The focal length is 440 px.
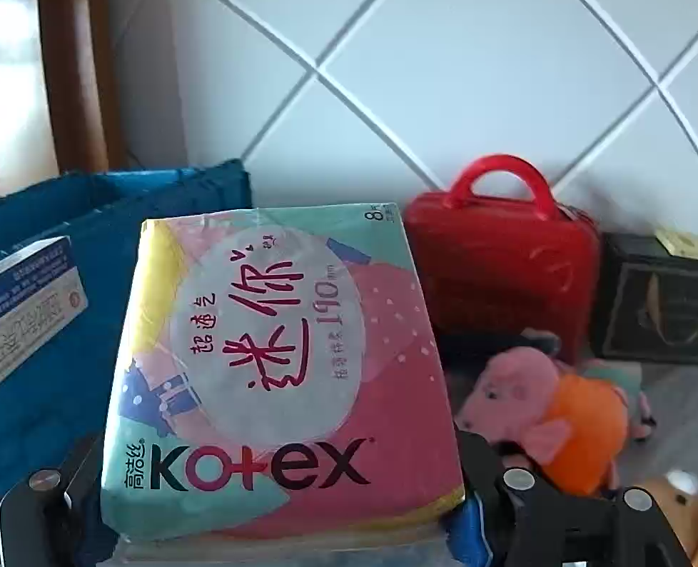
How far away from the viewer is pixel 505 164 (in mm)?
584

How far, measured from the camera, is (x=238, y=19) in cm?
69.0

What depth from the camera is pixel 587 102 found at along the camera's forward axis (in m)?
0.601

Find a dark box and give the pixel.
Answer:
(669,301)

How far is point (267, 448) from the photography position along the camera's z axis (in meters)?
0.081

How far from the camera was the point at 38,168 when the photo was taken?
771 millimetres

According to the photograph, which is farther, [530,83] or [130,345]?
[530,83]

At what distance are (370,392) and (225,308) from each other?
3.9 cm

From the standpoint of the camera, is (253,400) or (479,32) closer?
(253,400)

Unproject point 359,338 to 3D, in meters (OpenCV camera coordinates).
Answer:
(0.002, 0.012, 0.099)

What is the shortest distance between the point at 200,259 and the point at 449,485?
81 mm

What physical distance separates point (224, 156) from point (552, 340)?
677 mm

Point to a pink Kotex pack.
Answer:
(277, 379)

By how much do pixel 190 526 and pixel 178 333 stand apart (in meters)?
0.045

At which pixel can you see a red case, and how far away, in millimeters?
(497, 251), 577 millimeters

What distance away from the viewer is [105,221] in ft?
1.287

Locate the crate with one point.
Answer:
(119,298)

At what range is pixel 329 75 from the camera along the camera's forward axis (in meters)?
0.703

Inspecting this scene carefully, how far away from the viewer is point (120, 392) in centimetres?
8.6

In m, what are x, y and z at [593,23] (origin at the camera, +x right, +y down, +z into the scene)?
(0.415, -0.405, 0.539)

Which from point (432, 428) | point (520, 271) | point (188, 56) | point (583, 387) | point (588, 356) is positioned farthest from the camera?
point (188, 56)

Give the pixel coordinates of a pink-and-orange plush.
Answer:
[555, 415]
